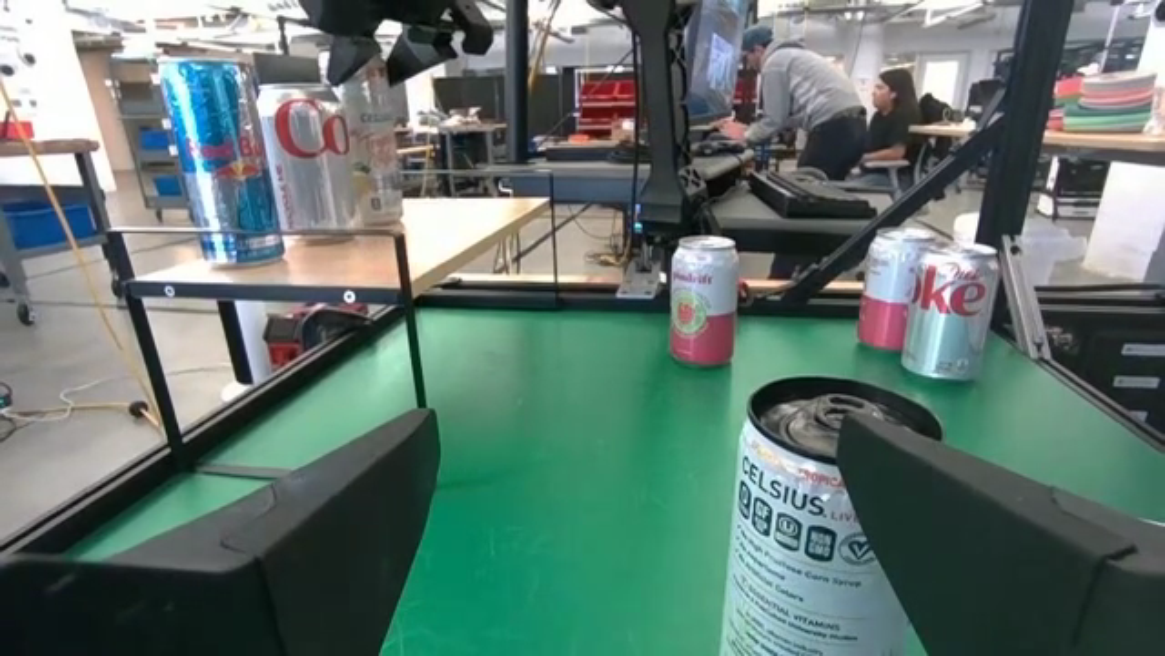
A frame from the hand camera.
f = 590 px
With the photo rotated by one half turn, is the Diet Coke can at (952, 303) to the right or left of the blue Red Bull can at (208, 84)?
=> Left.
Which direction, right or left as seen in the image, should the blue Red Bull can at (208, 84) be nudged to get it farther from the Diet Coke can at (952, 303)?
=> Left.
